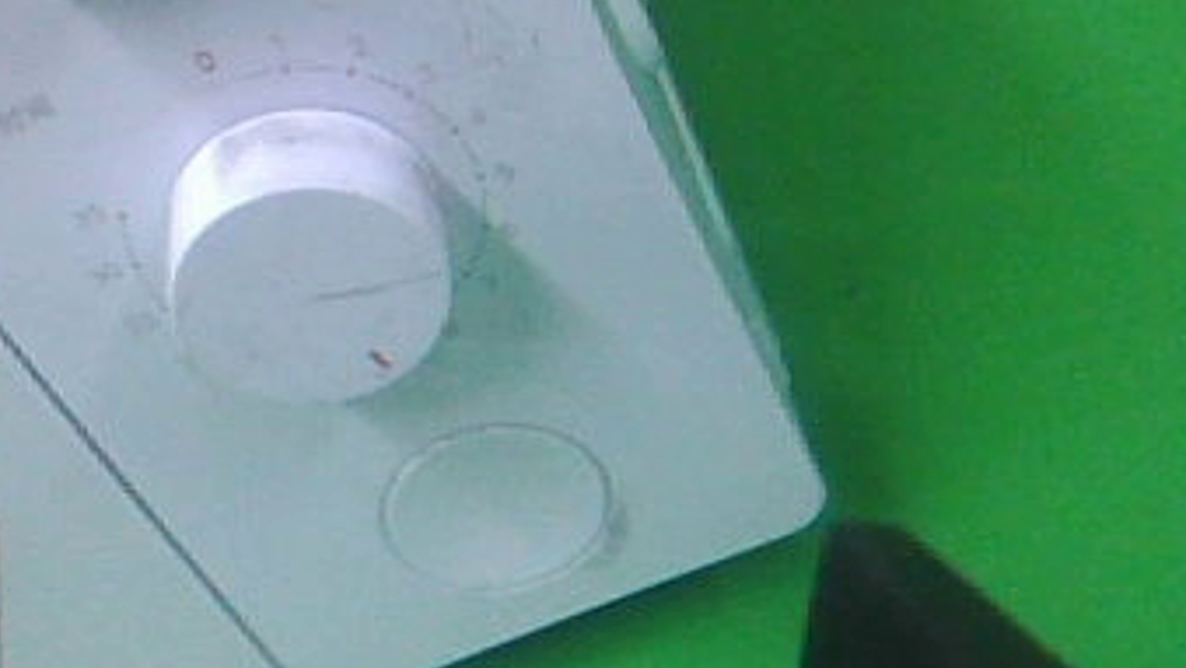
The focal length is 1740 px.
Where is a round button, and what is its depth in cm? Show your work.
Pixel: (502, 498)
Edges: (389, 542), (607, 477)
Size in pixels = √((607 − 389)² + (542 − 477)²) = 227 px
True size ≈ 3.4 cm
Depth = focal length × true size ÷ size in pixels = 1740 × 3.4 ÷ 227 = 26.1 cm
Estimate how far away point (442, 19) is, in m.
0.217
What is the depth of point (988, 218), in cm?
33.5
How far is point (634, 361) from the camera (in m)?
0.250
